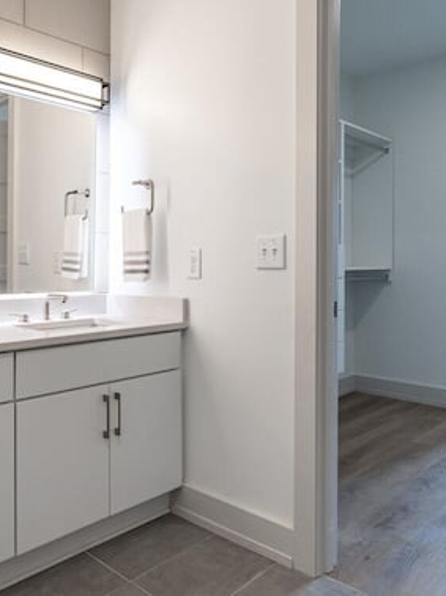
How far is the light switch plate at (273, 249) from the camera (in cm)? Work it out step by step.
Edges: (271, 234), (271, 270)
True span ≈ 13.4 cm
Span in the image = 270 − 234 = 36 px
Focal length ≈ 530 px
Distance from the camera = focal length × true span ÷ span in the image = 530 × 13.4 ÷ 36 = 197.3 cm
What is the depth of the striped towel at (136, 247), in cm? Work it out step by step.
Edges: (137, 208), (137, 277)
True span ≈ 31.4 cm
Span in the image = 277 − 208 = 69 px
Distance from the camera = focal length × true span ÷ span in the image = 530 × 31.4 ÷ 69 = 241.2 cm
